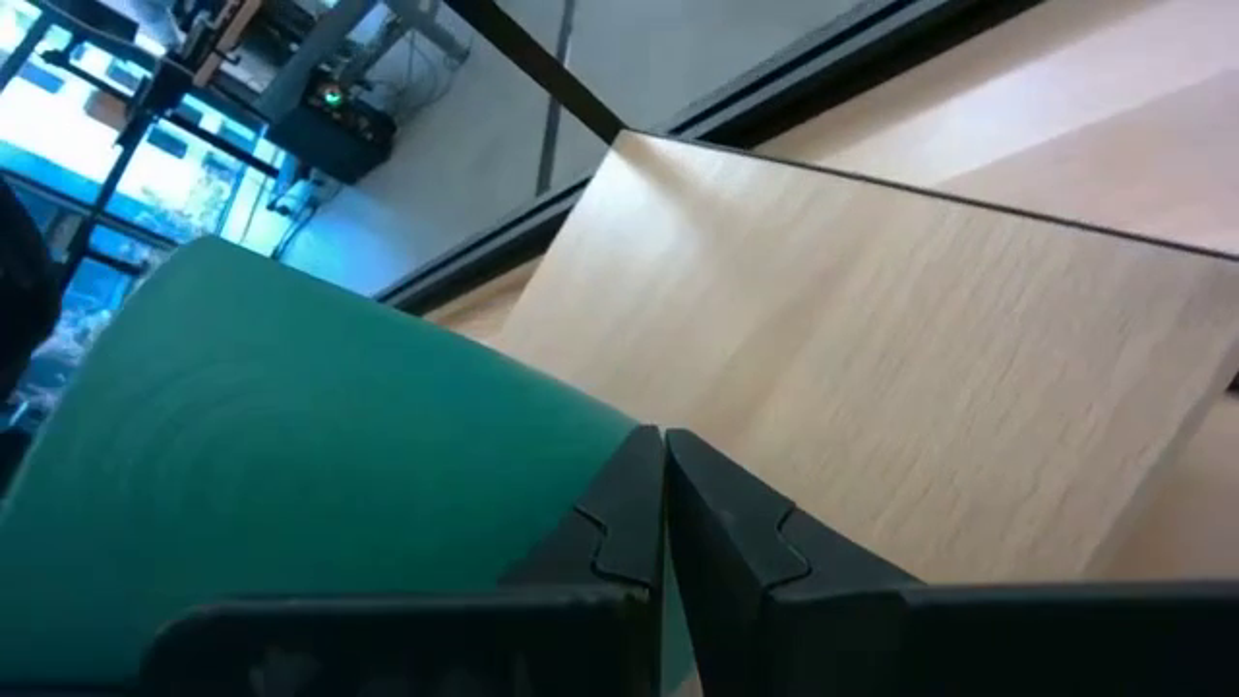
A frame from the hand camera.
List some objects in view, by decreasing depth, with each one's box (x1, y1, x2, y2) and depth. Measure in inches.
black electronic device: [265, 72, 397, 184]; 127.0 in
light wooden board: [498, 134, 1239, 581]; 5.2 in

